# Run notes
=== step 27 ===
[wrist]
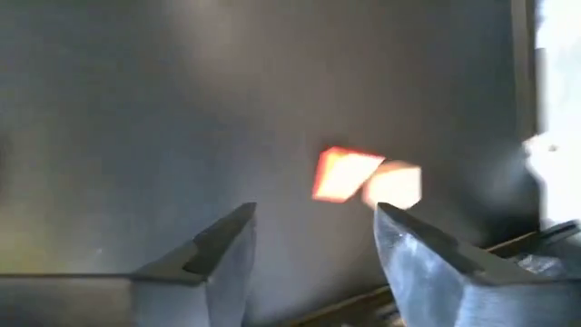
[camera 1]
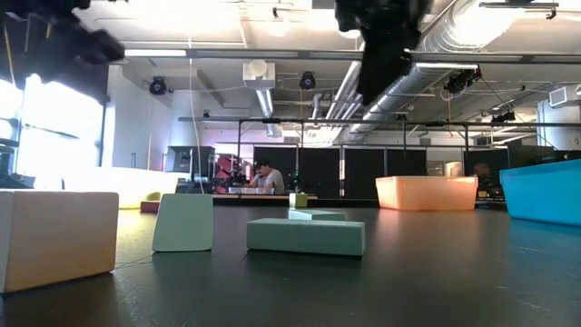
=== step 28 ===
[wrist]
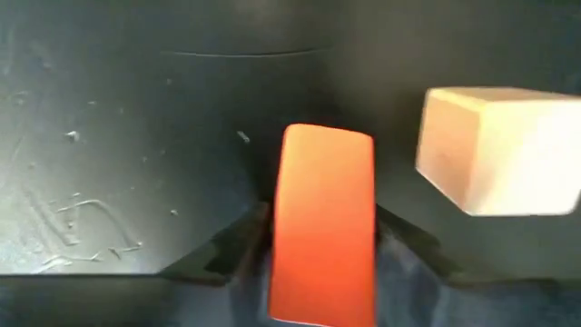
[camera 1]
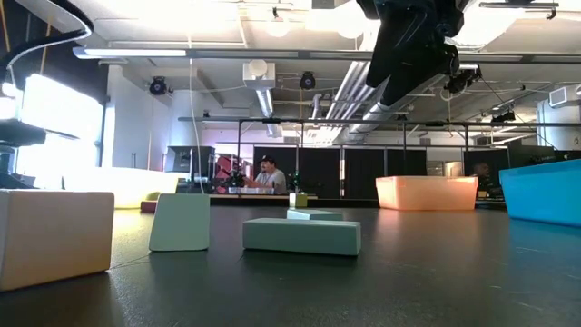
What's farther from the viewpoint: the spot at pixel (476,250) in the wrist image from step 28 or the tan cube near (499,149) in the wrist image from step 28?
the spot at pixel (476,250) in the wrist image from step 28

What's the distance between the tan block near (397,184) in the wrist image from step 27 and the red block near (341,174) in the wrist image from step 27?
around 0.045 meters

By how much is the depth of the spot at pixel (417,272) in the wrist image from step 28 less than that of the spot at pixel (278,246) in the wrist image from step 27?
0.187 meters

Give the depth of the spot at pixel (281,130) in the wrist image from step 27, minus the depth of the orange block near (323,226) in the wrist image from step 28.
0.153 meters

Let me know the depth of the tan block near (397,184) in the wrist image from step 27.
around 0.231 meters

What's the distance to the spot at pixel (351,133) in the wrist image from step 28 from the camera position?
around 0.091 meters

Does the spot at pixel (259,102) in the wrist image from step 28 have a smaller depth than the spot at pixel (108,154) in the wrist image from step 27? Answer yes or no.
yes

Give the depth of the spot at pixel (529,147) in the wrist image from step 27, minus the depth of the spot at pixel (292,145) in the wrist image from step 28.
0.201 meters

